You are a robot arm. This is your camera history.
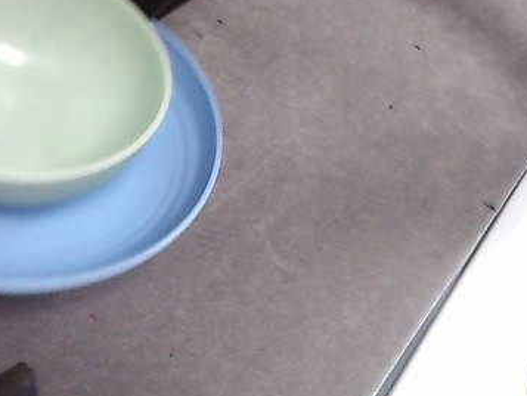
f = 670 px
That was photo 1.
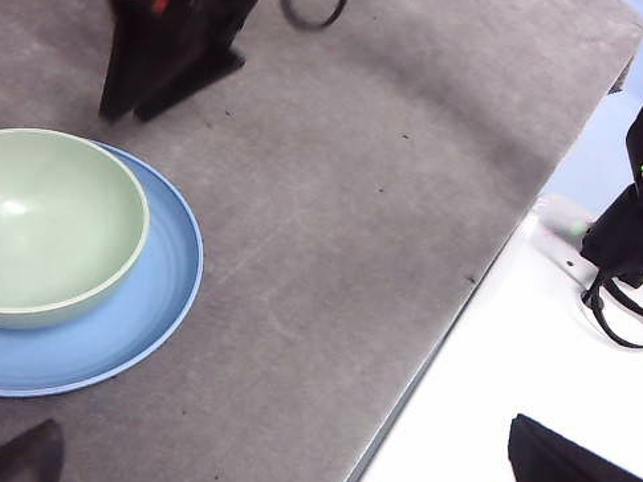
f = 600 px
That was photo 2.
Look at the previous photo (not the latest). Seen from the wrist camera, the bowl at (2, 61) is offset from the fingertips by 157 millimeters left.
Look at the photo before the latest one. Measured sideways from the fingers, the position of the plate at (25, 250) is 137 millimeters left.
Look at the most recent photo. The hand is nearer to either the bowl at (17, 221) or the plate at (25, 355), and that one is the plate.
